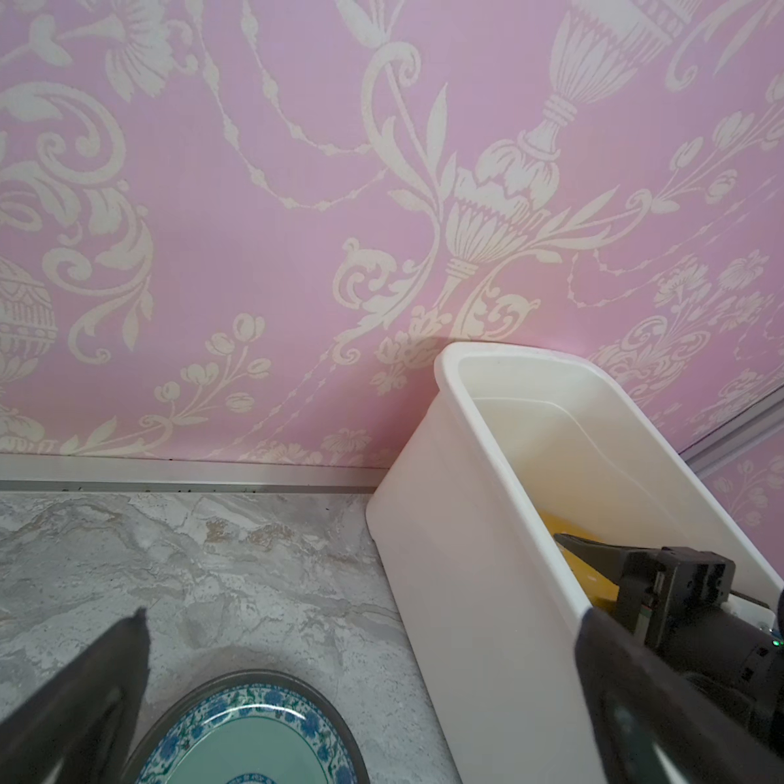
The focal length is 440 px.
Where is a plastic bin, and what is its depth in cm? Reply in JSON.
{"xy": [531, 431], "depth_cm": 45.9}
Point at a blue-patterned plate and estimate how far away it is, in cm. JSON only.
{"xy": [252, 728], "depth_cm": 27.5}
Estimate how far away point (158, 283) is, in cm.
26.5
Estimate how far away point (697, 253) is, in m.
0.370
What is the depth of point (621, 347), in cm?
44.3
